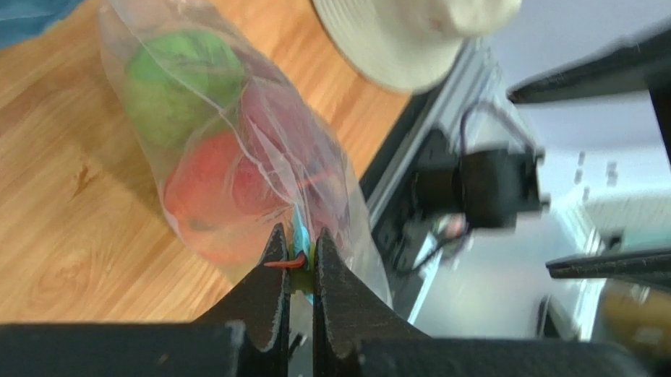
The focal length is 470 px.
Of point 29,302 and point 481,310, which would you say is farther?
point 481,310

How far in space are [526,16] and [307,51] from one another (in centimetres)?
37.7

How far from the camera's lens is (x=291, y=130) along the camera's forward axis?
16.1cm

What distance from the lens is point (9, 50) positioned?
0.30 m

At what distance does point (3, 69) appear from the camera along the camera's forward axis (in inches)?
11.72

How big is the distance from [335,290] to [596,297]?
1.02 meters

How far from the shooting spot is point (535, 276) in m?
0.78

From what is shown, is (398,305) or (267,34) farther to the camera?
(398,305)

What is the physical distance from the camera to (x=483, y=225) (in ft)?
1.61

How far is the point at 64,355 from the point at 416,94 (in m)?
0.61

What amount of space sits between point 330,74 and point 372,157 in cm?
10.7

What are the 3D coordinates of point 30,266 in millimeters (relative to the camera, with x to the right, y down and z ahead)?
(-204, 52, 300)

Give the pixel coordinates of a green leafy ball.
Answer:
(184, 94)

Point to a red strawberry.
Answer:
(202, 180)

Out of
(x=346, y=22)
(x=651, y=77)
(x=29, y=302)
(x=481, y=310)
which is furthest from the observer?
(x=481, y=310)

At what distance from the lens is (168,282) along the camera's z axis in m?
0.36

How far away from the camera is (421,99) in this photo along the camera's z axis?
2.052 feet

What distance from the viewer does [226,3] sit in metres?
0.43

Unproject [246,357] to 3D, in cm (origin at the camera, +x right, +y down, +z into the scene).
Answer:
(-0.8, 1.5, 4.0)
